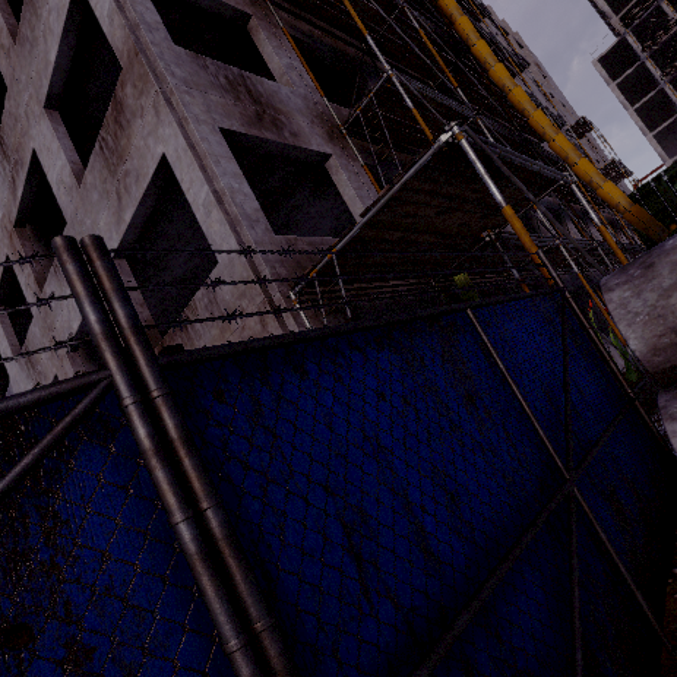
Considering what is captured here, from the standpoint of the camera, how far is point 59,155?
10.6 metres

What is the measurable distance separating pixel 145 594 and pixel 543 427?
7.64ft

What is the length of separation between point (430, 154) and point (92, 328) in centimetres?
458

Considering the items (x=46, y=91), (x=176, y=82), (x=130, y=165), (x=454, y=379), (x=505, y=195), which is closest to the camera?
(x=454, y=379)

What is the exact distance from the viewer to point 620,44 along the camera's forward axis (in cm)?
6035

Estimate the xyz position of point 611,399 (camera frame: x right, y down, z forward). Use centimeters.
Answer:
(222, 51, 373)

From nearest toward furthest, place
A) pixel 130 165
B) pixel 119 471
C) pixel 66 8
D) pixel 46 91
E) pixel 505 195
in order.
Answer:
pixel 119 471 < pixel 505 195 < pixel 130 165 < pixel 66 8 < pixel 46 91

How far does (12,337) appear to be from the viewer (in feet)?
51.1

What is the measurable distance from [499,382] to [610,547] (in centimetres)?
103

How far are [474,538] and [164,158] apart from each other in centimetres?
817

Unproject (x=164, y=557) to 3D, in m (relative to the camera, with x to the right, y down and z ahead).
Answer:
(-0.44, 0.56, 1.15)

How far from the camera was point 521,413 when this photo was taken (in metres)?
2.63

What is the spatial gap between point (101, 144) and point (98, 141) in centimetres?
12

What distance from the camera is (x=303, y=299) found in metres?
7.20

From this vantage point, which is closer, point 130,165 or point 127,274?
point 130,165

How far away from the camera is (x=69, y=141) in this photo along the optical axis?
35.4 feet

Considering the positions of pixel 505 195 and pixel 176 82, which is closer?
pixel 505 195

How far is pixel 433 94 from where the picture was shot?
11.1m

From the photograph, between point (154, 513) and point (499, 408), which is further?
point (499, 408)

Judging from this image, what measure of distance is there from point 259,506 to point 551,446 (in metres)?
1.84

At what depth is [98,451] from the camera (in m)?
1.20

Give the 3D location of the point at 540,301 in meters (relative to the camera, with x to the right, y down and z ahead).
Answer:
(1.64, -0.28, 3.80)

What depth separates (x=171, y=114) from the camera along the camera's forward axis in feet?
25.5
